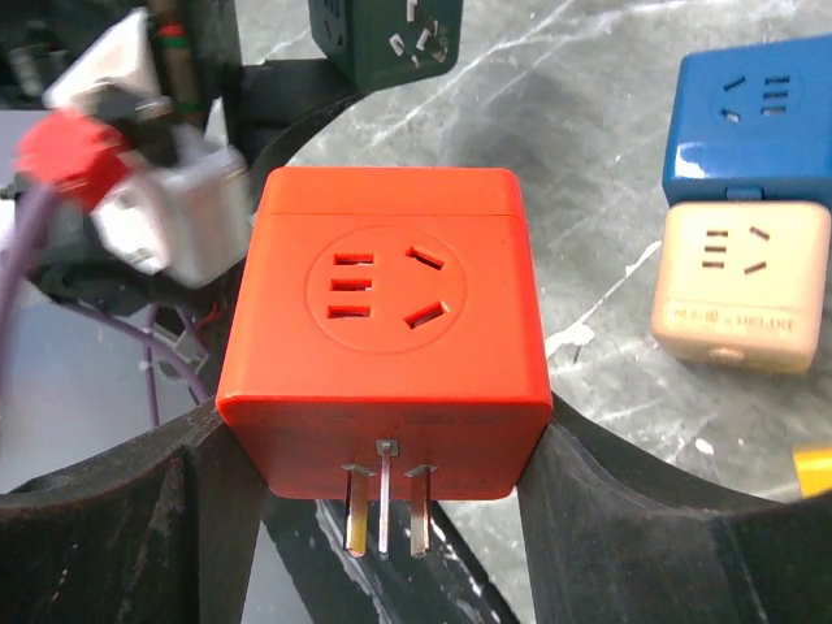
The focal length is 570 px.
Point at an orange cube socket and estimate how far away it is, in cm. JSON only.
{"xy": [388, 334], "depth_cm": 10.3}
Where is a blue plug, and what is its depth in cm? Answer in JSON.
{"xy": [755, 143], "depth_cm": 20.9}
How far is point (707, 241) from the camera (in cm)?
22.0
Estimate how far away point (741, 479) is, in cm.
25.2
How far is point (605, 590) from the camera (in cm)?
7.2
